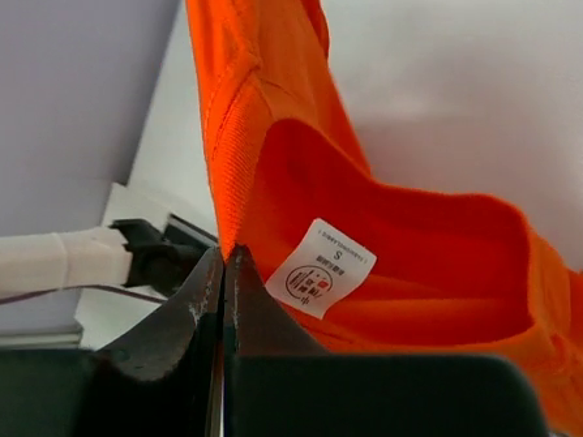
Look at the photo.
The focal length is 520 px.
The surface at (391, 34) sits 22.8 in from the camera.
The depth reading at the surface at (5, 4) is 27.1 in.
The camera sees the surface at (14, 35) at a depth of 28.0 in.
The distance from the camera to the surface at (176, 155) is 31.5 in.
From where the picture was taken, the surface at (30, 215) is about 32.6 in away.
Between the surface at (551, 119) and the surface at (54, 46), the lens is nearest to the surface at (551, 119).
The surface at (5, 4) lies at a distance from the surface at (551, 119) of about 27.9 in.
